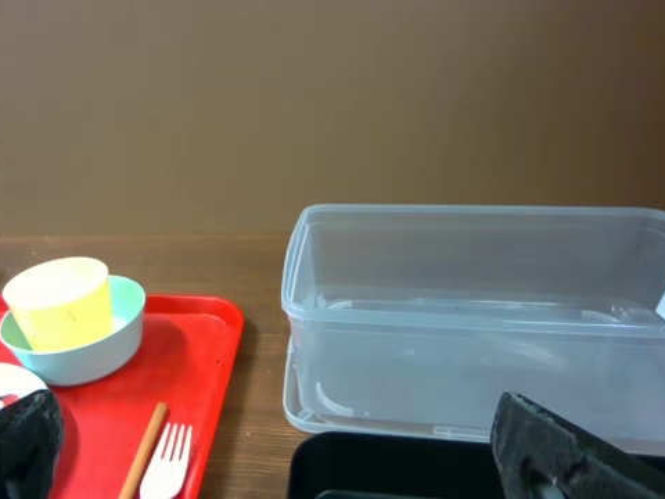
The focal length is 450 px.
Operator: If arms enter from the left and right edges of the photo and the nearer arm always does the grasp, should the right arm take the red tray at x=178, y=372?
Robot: no
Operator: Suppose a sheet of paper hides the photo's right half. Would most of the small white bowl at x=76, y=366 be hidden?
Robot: no
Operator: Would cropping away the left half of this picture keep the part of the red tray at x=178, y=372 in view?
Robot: no
